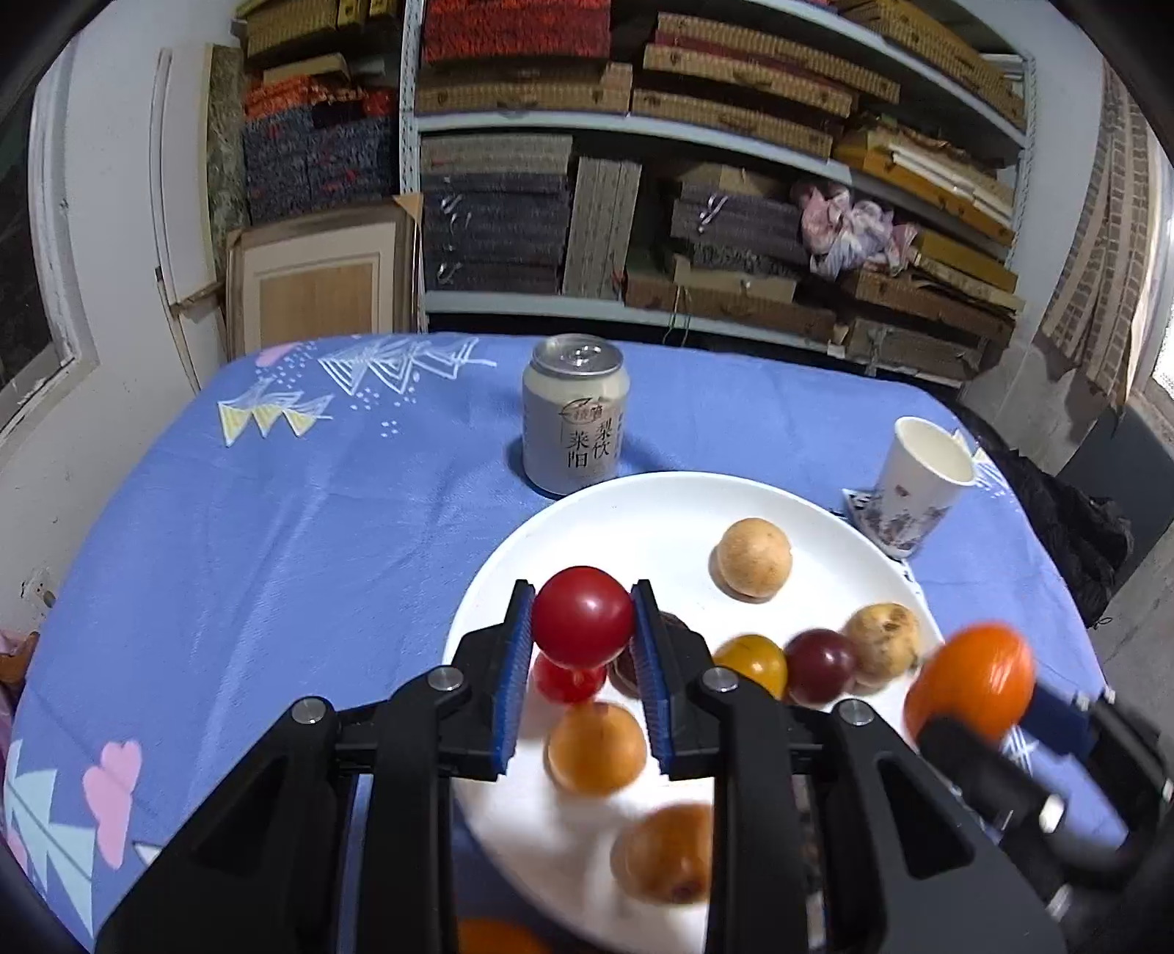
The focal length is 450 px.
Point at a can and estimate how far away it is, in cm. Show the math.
Position in the image: (577, 423)
Edge pixels: (522, 415), (623, 415)
Size in pixels = 623 - 522 = 101 px
Real size ~ 6.0 cm
Depth = focal length * real size / size in pixels = 450 * 6.0 / 101 = 26.7 cm
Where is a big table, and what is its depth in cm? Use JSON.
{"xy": [309, 514], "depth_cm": 26.1}
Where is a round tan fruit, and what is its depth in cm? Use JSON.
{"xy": [753, 558], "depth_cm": 22.1}
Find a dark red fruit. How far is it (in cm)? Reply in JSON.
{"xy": [822, 665], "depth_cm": 16.9}
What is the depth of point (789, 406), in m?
0.397
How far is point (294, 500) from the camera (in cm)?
26.9
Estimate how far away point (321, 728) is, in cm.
6.1
